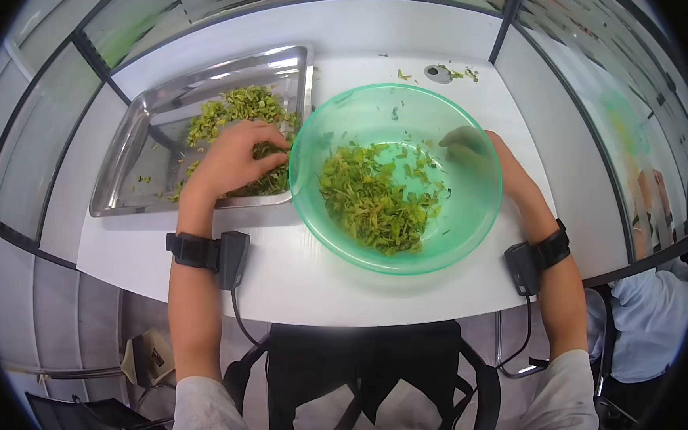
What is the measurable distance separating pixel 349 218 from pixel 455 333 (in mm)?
430

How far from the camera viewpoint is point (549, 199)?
0.292m

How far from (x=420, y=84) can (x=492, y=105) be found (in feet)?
0.470

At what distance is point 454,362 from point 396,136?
1.712 feet

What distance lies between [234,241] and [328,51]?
1.351 feet

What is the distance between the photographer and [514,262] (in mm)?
243

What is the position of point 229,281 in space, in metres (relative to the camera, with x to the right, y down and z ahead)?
(-0.135, 0.080, 0.257)

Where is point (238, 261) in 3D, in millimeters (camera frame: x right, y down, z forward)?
(-122, 55, 261)

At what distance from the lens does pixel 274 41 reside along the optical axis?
0.416 m

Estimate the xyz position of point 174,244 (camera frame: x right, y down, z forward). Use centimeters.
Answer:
(-19.3, 3.6, 22.8)

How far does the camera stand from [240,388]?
32.4 centimetres

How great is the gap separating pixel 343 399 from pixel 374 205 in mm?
379

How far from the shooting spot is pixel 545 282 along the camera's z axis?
22.0 cm

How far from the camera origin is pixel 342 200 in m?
0.282

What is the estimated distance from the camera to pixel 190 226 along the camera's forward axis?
0.770ft

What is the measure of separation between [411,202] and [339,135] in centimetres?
14.6

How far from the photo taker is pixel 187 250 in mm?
228

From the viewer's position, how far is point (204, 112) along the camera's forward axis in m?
0.381
